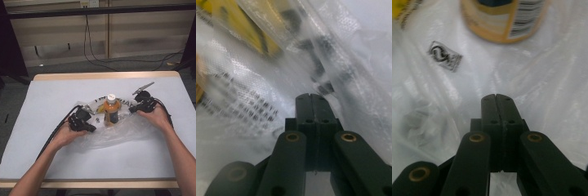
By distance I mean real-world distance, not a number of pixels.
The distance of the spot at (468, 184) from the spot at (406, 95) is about 126 millimetres.
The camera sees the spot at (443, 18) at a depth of 163 millimetres.
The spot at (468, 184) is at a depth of 50 millimetres.
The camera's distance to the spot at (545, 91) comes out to 161 millimetres.
